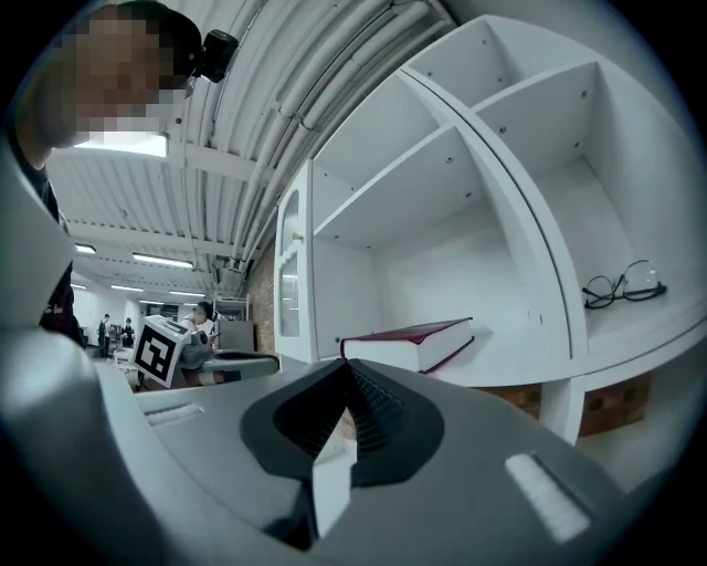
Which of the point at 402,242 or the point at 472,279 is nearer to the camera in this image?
the point at 472,279

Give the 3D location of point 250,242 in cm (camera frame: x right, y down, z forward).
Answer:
(-139.7, -50.7, 205.3)

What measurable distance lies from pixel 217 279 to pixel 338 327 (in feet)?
15.158

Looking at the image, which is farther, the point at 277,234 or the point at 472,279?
the point at 277,234

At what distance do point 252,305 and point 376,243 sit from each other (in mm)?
3020

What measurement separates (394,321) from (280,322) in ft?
1.247

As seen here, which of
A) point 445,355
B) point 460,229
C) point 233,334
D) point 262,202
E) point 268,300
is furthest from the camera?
point 233,334

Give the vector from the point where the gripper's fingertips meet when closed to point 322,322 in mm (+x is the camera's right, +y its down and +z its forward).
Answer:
(-64, 47, 275)

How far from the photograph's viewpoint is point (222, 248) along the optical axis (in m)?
2.754

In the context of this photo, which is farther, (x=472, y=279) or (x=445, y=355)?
(x=472, y=279)

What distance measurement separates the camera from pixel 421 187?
0.943 feet

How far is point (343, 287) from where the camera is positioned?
0.453 m

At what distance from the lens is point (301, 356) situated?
0.380 meters

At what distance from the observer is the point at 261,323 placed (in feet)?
6.991

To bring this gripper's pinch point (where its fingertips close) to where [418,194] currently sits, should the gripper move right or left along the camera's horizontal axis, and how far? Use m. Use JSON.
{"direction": "right", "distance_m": 0.140}

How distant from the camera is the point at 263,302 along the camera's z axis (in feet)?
6.877

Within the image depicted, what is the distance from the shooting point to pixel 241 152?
119.8 centimetres

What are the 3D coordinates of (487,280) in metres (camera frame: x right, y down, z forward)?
(0.299, 0.001, 0.311)

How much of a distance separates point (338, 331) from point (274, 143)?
1.251m

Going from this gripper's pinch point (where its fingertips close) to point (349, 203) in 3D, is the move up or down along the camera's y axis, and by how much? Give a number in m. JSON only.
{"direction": "up", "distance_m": 0.208}

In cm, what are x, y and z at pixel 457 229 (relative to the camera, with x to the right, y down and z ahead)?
(26.4, -12.6, 36.9)

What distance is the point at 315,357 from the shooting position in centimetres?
34.4

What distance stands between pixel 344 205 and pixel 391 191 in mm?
102

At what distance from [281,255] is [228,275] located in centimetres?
394.2

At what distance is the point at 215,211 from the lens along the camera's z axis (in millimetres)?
1904

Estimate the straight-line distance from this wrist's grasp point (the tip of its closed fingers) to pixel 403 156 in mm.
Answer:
292

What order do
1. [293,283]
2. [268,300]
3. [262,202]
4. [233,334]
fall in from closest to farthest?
[293,283] < [262,202] < [268,300] < [233,334]
